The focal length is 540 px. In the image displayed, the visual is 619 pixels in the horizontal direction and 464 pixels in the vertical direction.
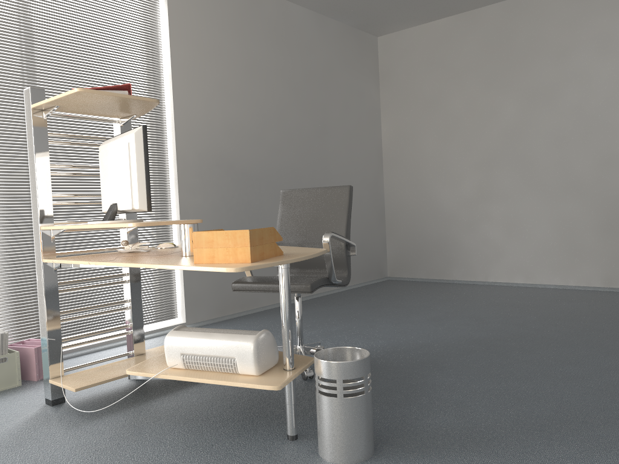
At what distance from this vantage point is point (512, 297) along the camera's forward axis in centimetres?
501

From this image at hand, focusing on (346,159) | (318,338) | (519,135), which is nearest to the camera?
(318,338)

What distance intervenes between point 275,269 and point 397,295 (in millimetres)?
1293

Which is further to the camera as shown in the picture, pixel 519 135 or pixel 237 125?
pixel 519 135

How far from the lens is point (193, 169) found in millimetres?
4396

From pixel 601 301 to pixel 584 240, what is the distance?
816 mm

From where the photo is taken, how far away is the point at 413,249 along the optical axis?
645cm

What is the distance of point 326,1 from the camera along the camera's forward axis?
17.6ft

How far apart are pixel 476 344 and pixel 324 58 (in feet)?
11.8

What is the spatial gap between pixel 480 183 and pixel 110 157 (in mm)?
4385

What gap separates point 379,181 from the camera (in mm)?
6576

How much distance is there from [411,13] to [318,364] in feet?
16.2

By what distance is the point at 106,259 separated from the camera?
2.37m

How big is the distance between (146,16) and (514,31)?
368 centimetres

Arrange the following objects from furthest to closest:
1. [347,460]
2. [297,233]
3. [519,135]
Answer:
[519,135] → [297,233] → [347,460]

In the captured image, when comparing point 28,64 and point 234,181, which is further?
point 234,181

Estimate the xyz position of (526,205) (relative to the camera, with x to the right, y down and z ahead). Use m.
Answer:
(2.25, -0.28, 5.58)

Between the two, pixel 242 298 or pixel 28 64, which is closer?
pixel 28 64

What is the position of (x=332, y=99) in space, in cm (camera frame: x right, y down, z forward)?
(25, -144, 585)

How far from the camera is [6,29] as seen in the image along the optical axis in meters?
3.37

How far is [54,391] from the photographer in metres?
2.65

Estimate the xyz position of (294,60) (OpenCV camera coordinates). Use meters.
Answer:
(-0.15, -1.72, 5.38)

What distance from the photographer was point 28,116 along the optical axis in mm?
2611
